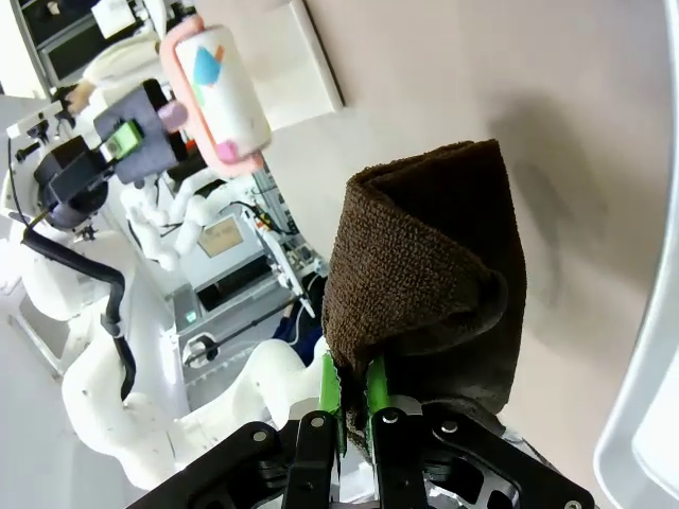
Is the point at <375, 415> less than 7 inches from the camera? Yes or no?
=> yes
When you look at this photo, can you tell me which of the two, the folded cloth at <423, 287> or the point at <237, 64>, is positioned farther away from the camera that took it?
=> My answer is the point at <237, 64>.
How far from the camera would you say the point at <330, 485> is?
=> The depth is 3.0 inches.
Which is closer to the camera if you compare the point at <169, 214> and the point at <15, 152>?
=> Looks like the point at <15, 152>.
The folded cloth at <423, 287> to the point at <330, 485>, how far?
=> Estimated: 2.3 inches.
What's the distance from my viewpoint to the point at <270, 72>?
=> Roughly 12.8 inches from the viewpoint.
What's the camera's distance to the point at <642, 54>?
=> Somewhere near 3.4 inches.
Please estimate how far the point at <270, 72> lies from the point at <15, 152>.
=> About 11.6 inches.
